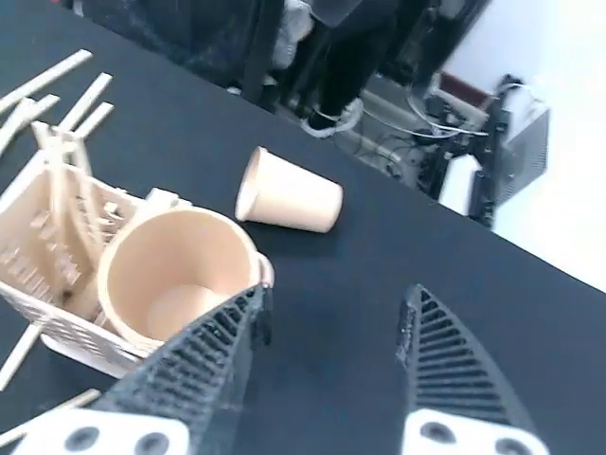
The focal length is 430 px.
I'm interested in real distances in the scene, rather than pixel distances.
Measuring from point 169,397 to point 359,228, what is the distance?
15.64 inches

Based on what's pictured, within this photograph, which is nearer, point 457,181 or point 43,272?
point 43,272

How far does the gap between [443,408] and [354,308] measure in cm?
34.9

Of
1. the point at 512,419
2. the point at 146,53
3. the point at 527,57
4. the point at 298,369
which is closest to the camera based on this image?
the point at 512,419

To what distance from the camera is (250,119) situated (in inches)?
19.75

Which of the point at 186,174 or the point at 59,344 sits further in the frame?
the point at 186,174

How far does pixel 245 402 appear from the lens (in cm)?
36.2

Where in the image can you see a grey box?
[519,142]

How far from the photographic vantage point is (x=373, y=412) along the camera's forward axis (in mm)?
387

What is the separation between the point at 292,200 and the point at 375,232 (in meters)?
0.12

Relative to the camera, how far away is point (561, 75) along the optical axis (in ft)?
3.69

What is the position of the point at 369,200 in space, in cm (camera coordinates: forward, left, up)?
(49.5, -8.3, 2.6)

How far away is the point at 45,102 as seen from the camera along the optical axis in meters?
0.44

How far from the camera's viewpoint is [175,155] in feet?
1.49

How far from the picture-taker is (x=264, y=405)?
365 millimetres

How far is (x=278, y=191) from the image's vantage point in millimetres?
404

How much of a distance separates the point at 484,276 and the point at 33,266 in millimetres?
436

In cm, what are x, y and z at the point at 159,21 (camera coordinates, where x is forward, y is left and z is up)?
(68.8, 22.1, 32.1)
